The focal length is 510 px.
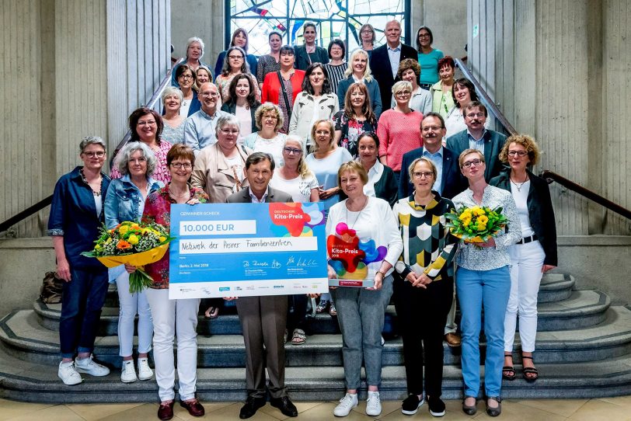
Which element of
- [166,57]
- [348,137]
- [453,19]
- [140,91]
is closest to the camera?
[348,137]

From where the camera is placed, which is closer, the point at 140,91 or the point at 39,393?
the point at 39,393

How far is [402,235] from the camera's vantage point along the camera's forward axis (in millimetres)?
3613

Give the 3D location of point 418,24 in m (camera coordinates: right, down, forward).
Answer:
(2.35, -4.24, 11.72)

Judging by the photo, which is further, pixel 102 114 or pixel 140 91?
pixel 140 91

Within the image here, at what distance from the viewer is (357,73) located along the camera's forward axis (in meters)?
5.76

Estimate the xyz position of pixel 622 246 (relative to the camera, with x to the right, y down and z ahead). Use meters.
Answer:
(3.47, 0.41, 5.82)

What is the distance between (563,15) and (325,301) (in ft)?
14.4

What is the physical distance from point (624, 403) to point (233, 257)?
10.1ft

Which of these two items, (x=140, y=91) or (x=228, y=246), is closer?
(x=228, y=246)

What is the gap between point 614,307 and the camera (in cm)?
555

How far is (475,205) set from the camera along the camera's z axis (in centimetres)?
365

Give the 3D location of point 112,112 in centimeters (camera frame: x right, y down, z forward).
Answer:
(-233, -113, 591)

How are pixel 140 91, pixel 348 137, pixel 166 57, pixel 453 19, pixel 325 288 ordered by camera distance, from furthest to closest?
pixel 453 19 > pixel 166 57 > pixel 140 91 > pixel 348 137 > pixel 325 288

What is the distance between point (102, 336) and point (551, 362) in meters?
3.81

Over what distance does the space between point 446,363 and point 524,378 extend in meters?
0.58

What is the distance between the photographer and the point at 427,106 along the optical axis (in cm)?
584

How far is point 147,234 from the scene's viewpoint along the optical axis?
3305 mm

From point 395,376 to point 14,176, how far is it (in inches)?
181

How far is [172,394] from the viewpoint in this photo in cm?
362

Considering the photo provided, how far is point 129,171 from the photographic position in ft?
12.5

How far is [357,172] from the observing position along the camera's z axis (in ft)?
11.5

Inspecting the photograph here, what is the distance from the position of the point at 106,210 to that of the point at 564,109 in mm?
5084
